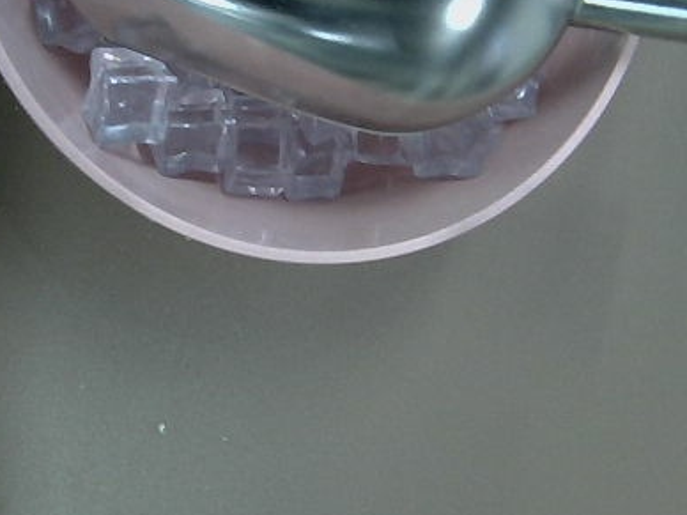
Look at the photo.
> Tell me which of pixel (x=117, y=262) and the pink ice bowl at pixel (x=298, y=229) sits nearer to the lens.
the pink ice bowl at pixel (x=298, y=229)
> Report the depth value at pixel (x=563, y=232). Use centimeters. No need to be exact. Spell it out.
thirty-six centimetres
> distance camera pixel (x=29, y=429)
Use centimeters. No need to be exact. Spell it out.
thirty-one centimetres
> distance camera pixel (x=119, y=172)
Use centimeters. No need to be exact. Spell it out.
twenty-three centimetres
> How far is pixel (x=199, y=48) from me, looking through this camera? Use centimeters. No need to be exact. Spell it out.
twenty-three centimetres
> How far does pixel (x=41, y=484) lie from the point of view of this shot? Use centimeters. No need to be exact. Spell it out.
thirty-one centimetres
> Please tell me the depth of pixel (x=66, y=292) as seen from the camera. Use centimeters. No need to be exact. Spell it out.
thirty-one centimetres
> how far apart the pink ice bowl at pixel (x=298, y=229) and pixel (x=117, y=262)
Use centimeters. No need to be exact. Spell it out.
nine centimetres
